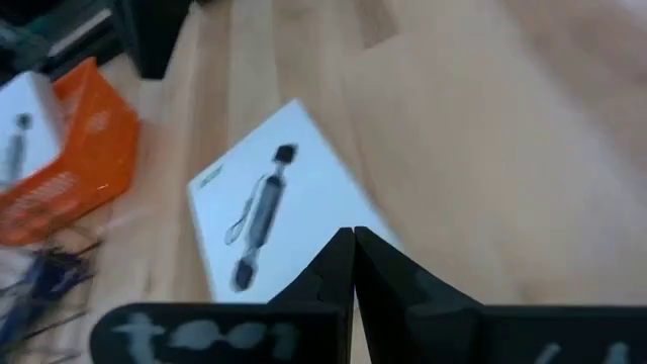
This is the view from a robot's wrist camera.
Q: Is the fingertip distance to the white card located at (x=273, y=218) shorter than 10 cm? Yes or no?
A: yes
